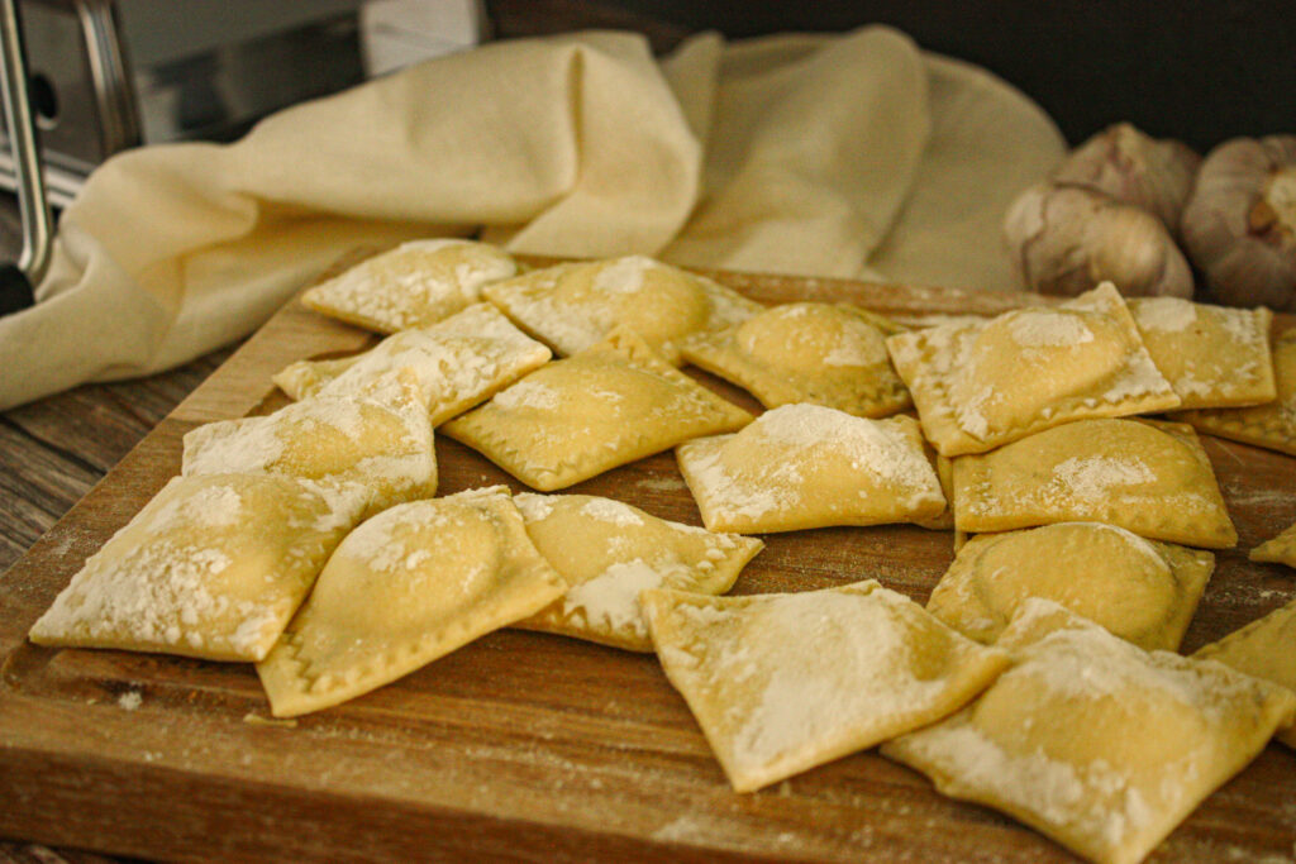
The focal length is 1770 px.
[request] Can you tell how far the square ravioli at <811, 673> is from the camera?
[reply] 32.4 centimeters
